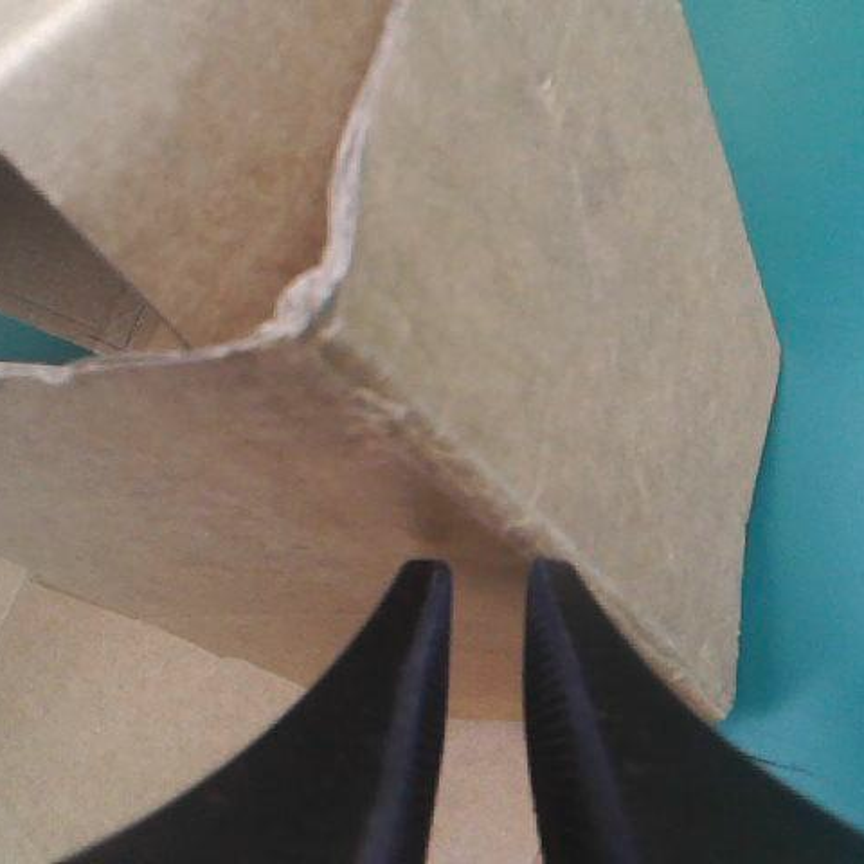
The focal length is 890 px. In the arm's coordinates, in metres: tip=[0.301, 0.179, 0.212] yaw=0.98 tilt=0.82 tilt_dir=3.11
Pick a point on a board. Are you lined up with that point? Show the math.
Board: at (571, 324)
Spot straight below the gripper: (686, 646)
Error right in the picture ~ 0.012 m, after correcting for the viewing angle (in raw pixels, the point is left of the landing spot)
Error up in the picture ~ 0.043 m
Picture right, in the arm's axes = (cos(yaw), sin(yaw)) = (cos(0.98), sin(0.98)) = (0.557, 0.830)
Picture up, in the arm's axes = (-sin(yaw), cos(yaw)) = (-0.830, 0.557)
Move = error right * picture right + error up * picture up = 0.012 * (0.557, 0.830) + 0.043 * (-0.830, 0.557) = (-0.029, 0.034) m
Goal = tip + move = (0.301, 0.179) + (-0.029, 0.034) = (0.272, 0.213) m
Distance to move = sqrt((-0.029)**2 + 0.034**2) = 0.045 m
Lined up (within 0.02 m)? 0.045 >= 0.02, so no
